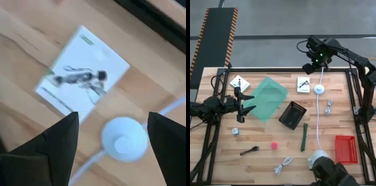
Question: What's the as-the-crow-flies distance from the white printed card seen at (83, 77) to the surface at (87, 24) (inches)?
Answer: Approximately 2.9 in.

Question: Looking at this photo, what's the depth of the white printed card seen at (83, 77) (inches)?
Answer: Roughly 9.2 in.

Question: Measure the surface at (99, 89) to the surface at (30, 65), straight line. Answer in inches.
Answer: Estimated: 4.5 in.

Question: How much distance separates the camera from the surface at (10, 23) (inches)?
Answer: Roughly 9.9 in.

Question: how about the surface at (99, 89), is it farther than 20 in from the camera
Answer: Nope.

Question: Looking at this photo, what's the depth of the surface at (36, 34) (inches)?
Answer: 9.8 in.

Question: If you measured straight from the surface at (183, 60) to the surface at (10, 23) with a ruler, what would you get (inches)?
Answer: Close to 10.0 in.

